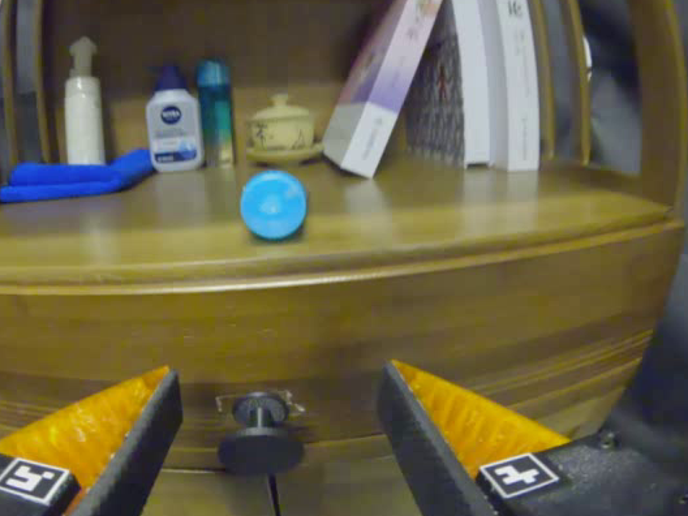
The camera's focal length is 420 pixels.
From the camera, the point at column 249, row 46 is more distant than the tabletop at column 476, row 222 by 238 mm.
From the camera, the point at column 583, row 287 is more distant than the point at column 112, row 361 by 35 mm.
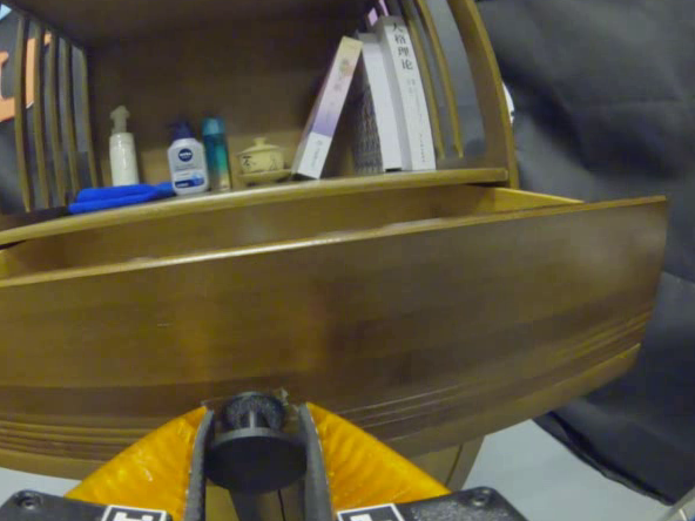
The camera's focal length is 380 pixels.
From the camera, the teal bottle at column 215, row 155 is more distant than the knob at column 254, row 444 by 508 mm.
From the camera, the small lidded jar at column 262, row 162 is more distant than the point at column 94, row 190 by 107 mm.
